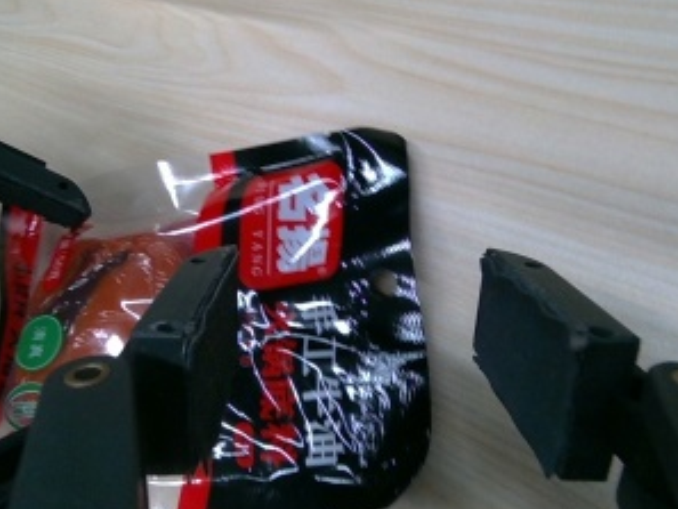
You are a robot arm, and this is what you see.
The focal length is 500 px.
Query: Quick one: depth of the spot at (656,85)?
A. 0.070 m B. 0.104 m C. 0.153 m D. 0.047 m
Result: C
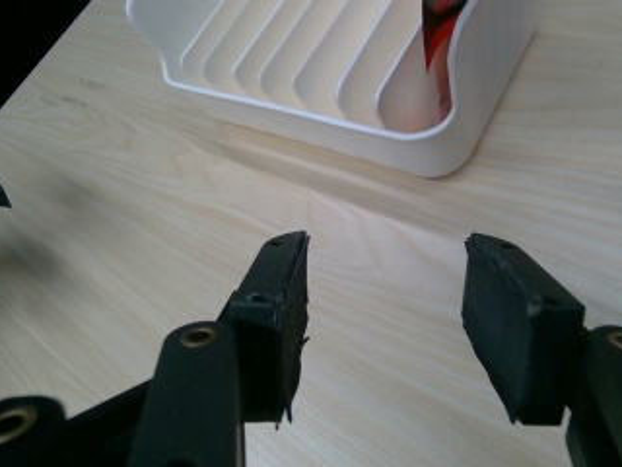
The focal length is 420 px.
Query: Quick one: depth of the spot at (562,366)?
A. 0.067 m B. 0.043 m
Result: A
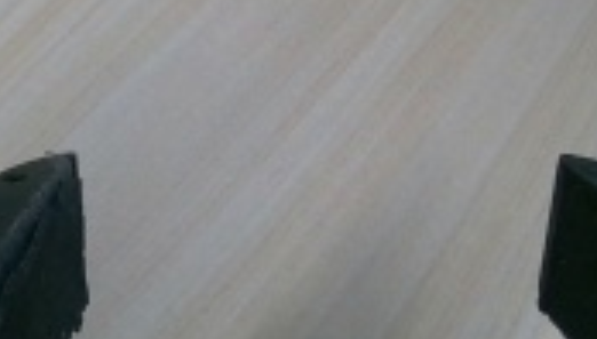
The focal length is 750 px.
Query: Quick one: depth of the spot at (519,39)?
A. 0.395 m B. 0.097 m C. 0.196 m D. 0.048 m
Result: C
